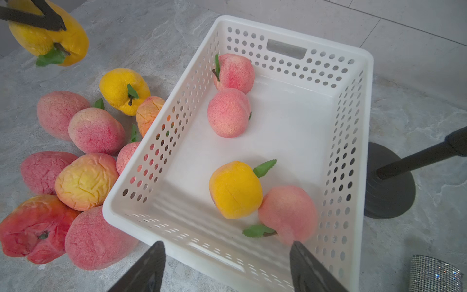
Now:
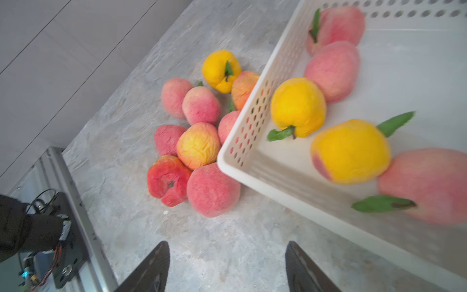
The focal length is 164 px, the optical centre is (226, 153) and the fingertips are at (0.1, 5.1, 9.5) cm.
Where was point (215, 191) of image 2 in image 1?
[102, 242]
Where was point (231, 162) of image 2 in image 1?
[120, 210]
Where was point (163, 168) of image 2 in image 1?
[28, 217]
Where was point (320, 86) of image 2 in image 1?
[219, 125]
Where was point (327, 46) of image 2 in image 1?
[225, 89]
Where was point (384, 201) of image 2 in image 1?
[260, 229]
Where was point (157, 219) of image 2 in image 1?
[28, 279]
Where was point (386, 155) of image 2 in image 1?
[259, 195]
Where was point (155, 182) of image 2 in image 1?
[12, 239]
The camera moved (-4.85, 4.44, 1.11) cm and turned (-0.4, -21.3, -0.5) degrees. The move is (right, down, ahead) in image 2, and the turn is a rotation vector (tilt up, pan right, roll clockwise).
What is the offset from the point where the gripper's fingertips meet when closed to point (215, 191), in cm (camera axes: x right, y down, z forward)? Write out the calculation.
In image 1: (102, 242)
Lens distortion: small
Without the rotation = (102, 242) rotated by (0.4, 21.3, 0.5) degrees = (179, 225)
Shift in x = 179 - 215 = -36 px
Pixels from centre = 179 - 226 = -47 px
Depth = (focal length * move right - pixels from centre * move ahead) / shift = (164 * (-4.85) - (-47) * 1.11) / (-36) = (-795.4 - (-52.17)) / (-36) = -743.23 / (-36) = 20.6 cm
Right of the camera: about -1.4 cm
Down from the camera: about 4.4 cm
Offset = (right, down, depth) - fingertips = (-1.4, 4.4, 20.6) - (0.1, 5.1, 9.5) = (-1.5, -0.7, 11.1) cm
Would closing now pinch that exact spot? no
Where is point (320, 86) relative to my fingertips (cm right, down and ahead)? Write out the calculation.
In image 1: (219, 125)
Lens distortion: small
Without the rotation = (219, 125) rotated by (0.4, 21.3, 0.5) degrees = (282, 122)
Shift in x = 282 - 320 = -38 px
Pixels from centre = 282 - 226 = 56 px
Depth = (focal length * move right - pixels from centre * move ahead) / shift = (164 * (-4.85) - 56 * 1.11) / (-38) = (-795.4 - 62.16) / (-38) = -857.56 / (-38) = 22.6 cm
Right of the camera: about 12.9 cm
Down from the camera: about -8.6 cm
Offset = (right, down, depth) - fingertips = (12.9, -8.6, 22.6) - (0.1, 5.1, 9.5) = (12.8, -13.7, 13.1) cm
Would closing now pinch that exact spot? no
